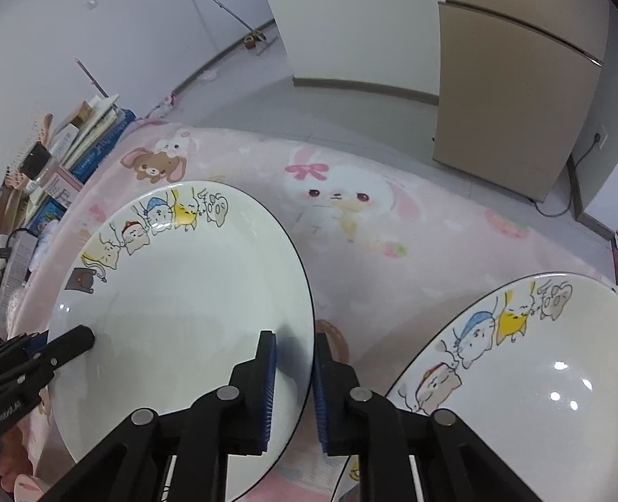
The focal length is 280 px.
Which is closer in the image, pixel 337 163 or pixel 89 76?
pixel 337 163

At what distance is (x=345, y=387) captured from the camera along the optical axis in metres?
0.082

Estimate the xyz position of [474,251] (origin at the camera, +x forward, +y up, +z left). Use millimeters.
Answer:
(134, 1, -91)

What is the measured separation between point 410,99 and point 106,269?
1594mm

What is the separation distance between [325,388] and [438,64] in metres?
1.510

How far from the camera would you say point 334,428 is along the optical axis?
0.066 meters

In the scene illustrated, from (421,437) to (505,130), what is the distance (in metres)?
1.027

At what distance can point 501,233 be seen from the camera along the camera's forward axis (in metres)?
0.135

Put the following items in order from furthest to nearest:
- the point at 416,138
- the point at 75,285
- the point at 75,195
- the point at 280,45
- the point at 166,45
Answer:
1. the point at 280,45
2. the point at 166,45
3. the point at 416,138
4. the point at 75,195
5. the point at 75,285

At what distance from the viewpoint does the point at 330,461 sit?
0.102 metres

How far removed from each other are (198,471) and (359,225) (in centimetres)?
14.0

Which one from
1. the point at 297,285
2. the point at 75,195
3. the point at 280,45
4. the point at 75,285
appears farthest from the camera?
the point at 280,45

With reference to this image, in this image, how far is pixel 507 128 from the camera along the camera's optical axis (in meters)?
0.695

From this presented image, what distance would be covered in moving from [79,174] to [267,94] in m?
1.640

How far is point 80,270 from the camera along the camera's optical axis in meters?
0.165

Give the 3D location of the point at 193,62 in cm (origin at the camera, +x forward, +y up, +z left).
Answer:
(199.3, 178.4, 101.8)

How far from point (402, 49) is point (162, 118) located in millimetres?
1807

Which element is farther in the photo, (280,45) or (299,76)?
(280,45)

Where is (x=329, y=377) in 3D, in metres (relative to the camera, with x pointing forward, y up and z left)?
(0.088, -0.043, -0.007)

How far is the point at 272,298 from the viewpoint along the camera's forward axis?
13.6cm

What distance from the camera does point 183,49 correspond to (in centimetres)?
183.3

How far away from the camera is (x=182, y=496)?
0.035 m

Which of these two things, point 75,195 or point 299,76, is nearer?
point 75,195
